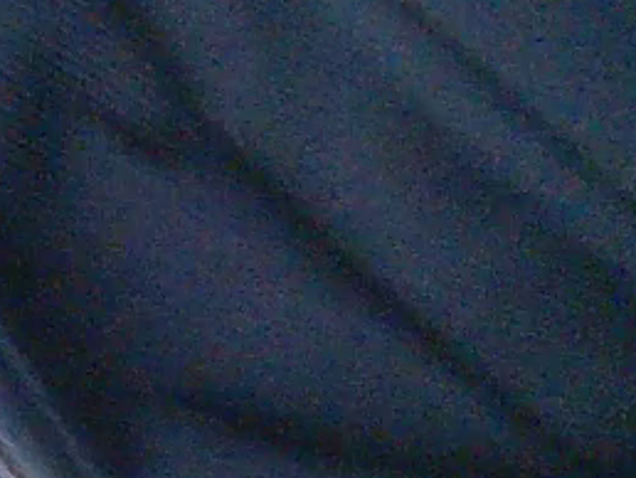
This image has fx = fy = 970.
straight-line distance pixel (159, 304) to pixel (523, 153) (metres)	0.049
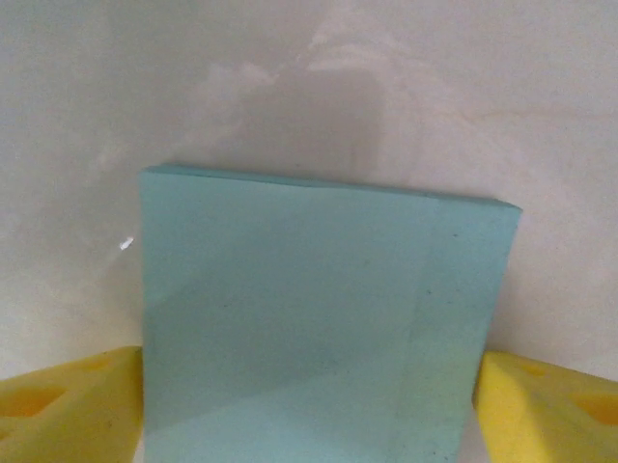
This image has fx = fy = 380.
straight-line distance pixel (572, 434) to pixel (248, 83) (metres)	0.084
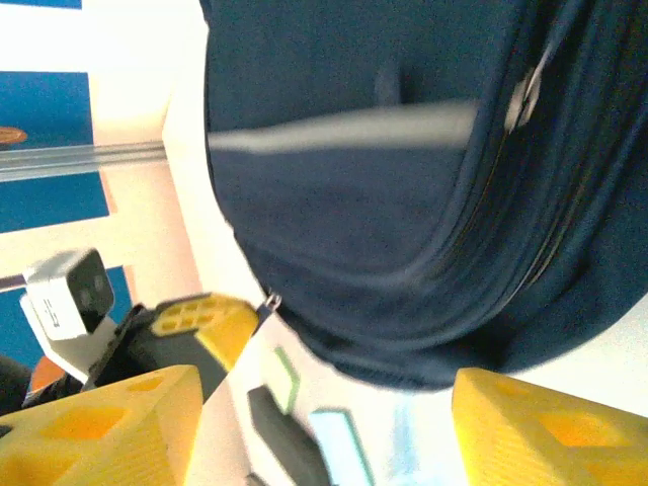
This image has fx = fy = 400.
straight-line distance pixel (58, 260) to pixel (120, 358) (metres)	0.070
